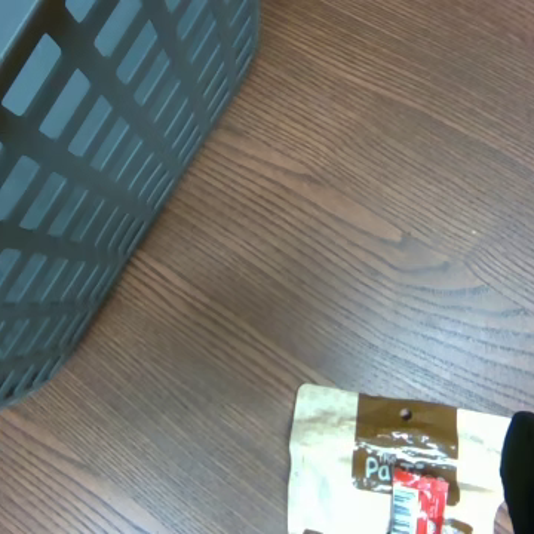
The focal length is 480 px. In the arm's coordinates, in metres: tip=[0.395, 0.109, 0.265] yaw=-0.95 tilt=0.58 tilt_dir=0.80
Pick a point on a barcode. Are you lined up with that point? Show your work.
Barcode: at (404, 496)
Going straight down, the gripper lands at: (280, 355)
Error right in the image: about 0.081 m
Error up in the image: about -0.088 m
Image right, in the arm's axes = (cos(yaw), sin(yaw)) = (cos(-0.95), sin(-0.95)) = (0.582, -0.813)
Image up, in the arm's axes = (-sin(yaw), cos(yaw)) = (0.813, 0.582)
Move = error right * image right + error up * image up = 0.081 * (0.582, -0.813) + (-0.088) * (0.813, 0.582) = (-0.024, -0.117) m
Goal = tip + move = (0.395, 0.109) + (-0.024, -0.117) = (0.371, -0.008) m
Length of the move = sqrt((-0.024)^2 + (-0.117)^2) = 0.119 m
Lined up (within 0.02 m)? 0.119 >= 0.02, so no
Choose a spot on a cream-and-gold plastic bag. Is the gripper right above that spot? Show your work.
Cream-and-gold plastic bag: at (361, 435)
Going straight down, the gripper lands at: (280, 355)
Error right in the image: about 0.056 m
Error up in the image: about -0.054 m
Image right, in the arm's axes = (cos(yaw), sin(yaw)) = (cos(-0.95), sin(-0.95)) = (0.582, -0.813)
Image up, in the arm's axes = (-sin(yaw), cos(yaw)) = (0.813, 0.582)
Move = error right * image right + error up * image up = 0.056 * (0.582, -0.813) + (-0.054) * (0.813, 0.582) = (-0.011, -0.077) m
Goal = tip + move = (0.395, 0.109) + (-0.011, -0.077) = (0.384, 0.032) m
Length of the move = sqrt((-0.011)^2 + (-0.077)^2) = 0.078 m
Lined up (within 0.02 m)? 0.078 >= 0.02, so no
